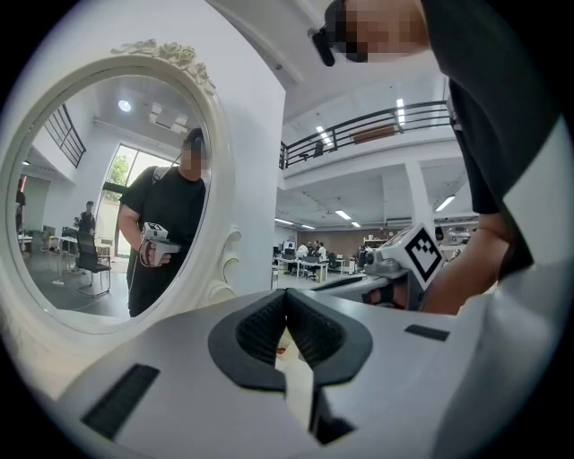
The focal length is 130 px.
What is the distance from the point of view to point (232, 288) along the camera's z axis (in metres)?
0.294

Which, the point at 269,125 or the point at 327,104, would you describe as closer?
the point at 269,125

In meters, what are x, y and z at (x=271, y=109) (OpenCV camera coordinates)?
(-0.066, -0.515, 0.479)

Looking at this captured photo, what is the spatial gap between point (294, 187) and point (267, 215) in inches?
106.53

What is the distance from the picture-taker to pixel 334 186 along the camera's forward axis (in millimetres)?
2924

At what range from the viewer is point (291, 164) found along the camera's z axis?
3.221 m

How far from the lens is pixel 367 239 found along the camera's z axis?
4.491m

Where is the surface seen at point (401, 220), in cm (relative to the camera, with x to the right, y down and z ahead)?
(418.6, -26.7, 406.1)

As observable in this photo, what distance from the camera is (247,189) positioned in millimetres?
367

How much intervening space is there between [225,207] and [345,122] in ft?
11.507

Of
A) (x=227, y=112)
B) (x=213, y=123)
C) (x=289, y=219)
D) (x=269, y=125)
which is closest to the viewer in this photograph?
(x=213, y=123)

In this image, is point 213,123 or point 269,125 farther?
point 269,125

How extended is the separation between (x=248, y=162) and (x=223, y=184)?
0.146 metres

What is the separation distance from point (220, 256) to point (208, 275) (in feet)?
0.146

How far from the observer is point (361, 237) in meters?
4.615

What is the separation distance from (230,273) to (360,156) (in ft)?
8.547

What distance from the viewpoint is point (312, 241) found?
208.19 inches

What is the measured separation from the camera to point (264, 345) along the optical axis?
73 millimetres

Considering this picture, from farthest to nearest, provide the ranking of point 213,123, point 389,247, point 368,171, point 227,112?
point 368,171, point 227,112, point 213,123, point 389,247

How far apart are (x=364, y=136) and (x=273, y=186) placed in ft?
9.510

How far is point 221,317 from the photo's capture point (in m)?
0.063

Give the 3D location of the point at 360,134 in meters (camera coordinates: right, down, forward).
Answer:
(1.521, -1.936, 2.266)

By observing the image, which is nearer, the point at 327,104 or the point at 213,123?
the point at 213,123
